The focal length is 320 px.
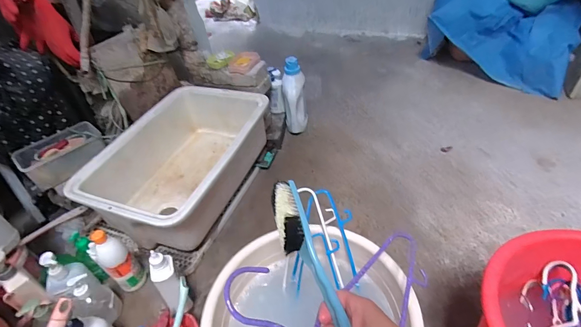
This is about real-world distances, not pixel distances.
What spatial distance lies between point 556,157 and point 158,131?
1.383 meters

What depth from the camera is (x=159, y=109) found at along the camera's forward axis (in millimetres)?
1127

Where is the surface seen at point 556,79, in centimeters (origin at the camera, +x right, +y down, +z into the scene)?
(111.0, -35.0, 133.8)

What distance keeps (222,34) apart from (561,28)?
1810mm

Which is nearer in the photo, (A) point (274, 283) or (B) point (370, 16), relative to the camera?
(A) point (274, 283)

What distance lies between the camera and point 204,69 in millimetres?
1194

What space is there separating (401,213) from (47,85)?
45.69 inches

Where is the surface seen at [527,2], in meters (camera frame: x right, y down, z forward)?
(1.049, -0.713, 1.419)

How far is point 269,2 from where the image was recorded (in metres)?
2.142

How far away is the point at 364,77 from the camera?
1.578 meters

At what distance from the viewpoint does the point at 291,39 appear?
6.838ft

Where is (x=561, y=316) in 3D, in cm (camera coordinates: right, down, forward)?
(46.4, 26.1, 54.9)

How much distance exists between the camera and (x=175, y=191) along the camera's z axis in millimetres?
1075

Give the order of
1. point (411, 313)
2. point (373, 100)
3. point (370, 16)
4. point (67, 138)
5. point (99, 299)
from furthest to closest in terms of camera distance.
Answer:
point (370, 16) → point (373, 100) → point (67, 138) → point (99, 299) → point (411, 313)

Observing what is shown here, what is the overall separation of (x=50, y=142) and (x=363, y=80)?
1298 mm

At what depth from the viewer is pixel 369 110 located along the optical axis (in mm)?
1396

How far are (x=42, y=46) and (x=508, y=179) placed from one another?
1.581 m

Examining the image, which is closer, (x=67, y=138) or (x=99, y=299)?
(x=99, y=299)

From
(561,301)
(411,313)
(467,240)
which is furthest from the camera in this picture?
(467,240)

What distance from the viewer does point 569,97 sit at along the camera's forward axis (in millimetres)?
1361

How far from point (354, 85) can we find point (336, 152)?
47.2cm

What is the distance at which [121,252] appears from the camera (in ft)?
2.618
